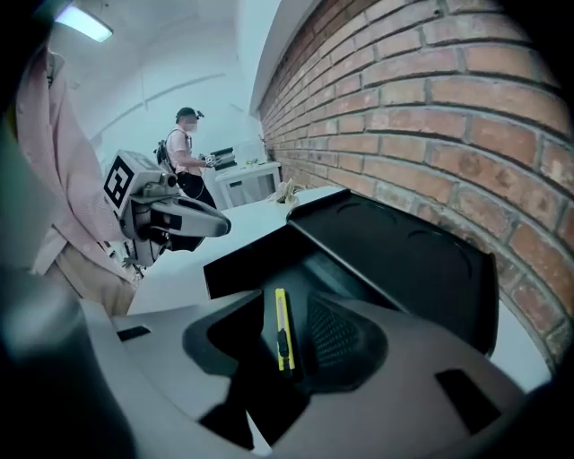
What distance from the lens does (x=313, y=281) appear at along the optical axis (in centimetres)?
18.0

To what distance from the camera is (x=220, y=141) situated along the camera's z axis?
5.131ft

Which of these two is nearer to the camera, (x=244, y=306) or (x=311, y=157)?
(x=244, y=306)

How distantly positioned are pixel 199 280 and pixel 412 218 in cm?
35.2

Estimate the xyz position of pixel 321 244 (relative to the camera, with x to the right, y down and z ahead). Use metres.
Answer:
(0.036, 0.018, 0.142)

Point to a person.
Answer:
(186, 148)

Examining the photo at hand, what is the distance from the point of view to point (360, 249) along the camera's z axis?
4.98 inches

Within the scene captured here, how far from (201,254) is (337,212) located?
0.938 ft

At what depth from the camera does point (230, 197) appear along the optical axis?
123.7 cm

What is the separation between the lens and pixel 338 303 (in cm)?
7.3

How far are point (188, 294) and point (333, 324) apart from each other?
0.230m

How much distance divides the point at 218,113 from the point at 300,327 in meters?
2.276

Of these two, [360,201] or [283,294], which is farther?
[360,201]

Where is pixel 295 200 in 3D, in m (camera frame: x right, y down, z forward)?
(0.015, -0.057, 0.281)

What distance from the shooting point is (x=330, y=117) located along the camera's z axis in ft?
1.248

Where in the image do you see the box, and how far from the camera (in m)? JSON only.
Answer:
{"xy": [395, 260], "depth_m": 0.107}

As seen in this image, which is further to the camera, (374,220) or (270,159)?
(270,159)

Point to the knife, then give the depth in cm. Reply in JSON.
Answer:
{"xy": [282, 327], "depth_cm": 12.3}

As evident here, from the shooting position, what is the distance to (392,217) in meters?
0.160

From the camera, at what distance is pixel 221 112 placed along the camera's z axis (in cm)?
137.9
